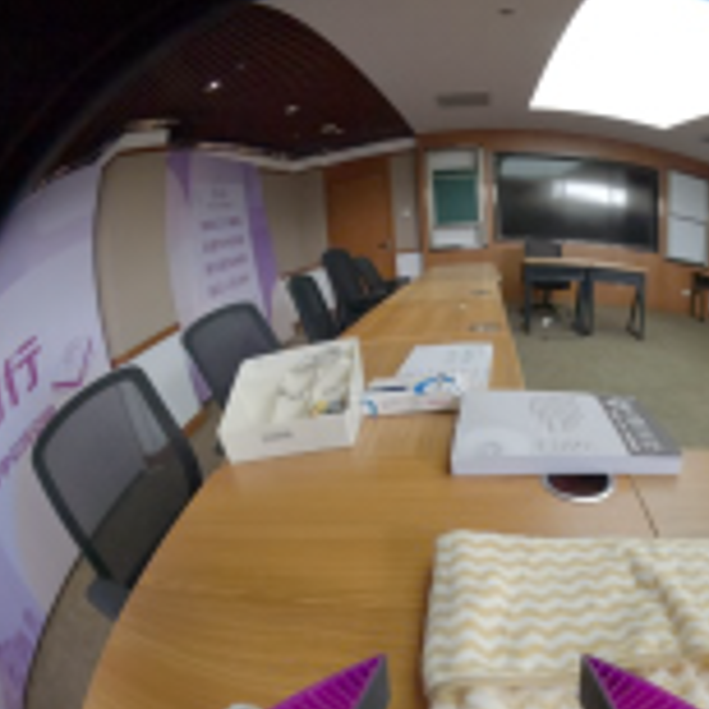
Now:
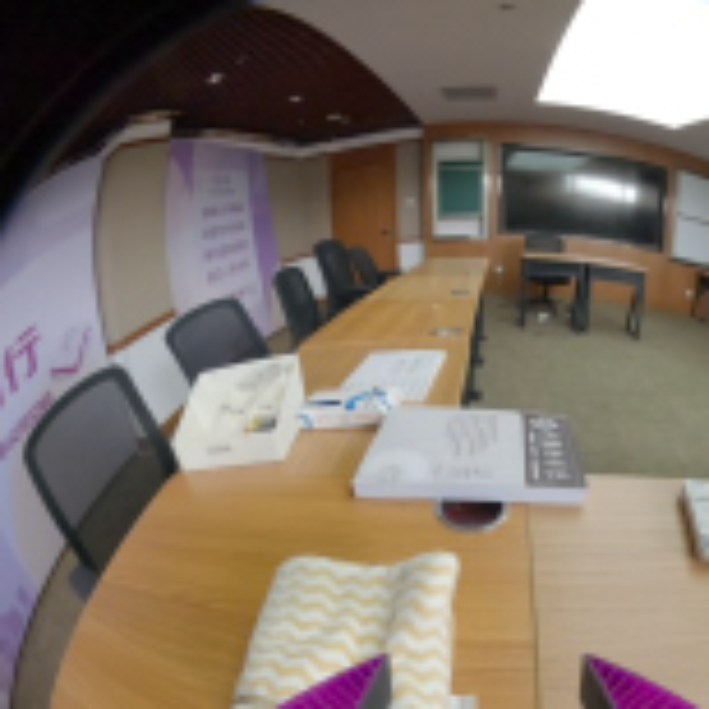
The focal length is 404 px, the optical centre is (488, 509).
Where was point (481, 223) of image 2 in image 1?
[477, 232]
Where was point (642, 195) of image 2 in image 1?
[632, 198]
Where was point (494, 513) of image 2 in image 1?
[601, 484]
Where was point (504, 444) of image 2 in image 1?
[592, 420]
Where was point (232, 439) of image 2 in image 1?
[293, 424]
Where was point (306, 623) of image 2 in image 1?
[473, 592]
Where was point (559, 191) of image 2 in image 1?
[551, 196]
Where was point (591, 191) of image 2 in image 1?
[583, 195]
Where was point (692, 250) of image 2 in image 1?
[687, 250]
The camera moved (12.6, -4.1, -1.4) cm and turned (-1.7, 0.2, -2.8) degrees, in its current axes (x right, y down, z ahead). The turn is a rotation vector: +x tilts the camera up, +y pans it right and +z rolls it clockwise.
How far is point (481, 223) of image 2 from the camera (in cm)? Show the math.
Match in image 1: (477, 232)
Lens distortion: too large to triangulate
Estimated depth ≈ 420.2 cm
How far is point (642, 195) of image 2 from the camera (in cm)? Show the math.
Match in image 1: (632, 198)
Lens distortion: too large to triangulate
Estimated depth ≈ 377.8 cm
